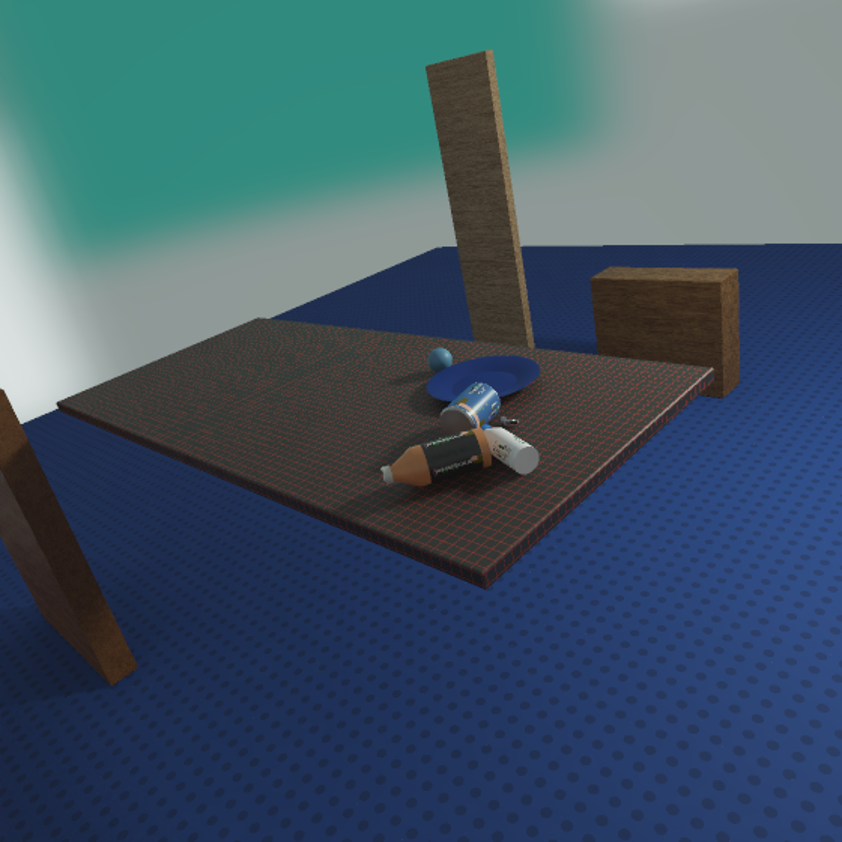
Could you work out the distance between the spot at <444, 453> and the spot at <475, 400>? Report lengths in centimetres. 17.2
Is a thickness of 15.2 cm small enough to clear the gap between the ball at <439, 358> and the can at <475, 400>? Yes
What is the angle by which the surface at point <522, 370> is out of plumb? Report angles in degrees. 72
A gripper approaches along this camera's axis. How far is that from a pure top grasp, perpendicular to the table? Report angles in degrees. 66
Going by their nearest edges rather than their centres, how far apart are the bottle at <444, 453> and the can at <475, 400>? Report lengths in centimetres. 4.2
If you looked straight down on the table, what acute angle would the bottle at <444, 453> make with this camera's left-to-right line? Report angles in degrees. 13
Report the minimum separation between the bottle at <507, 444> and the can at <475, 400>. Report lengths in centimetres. 1.0
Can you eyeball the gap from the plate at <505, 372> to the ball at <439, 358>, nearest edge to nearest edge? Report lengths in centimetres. 1.1
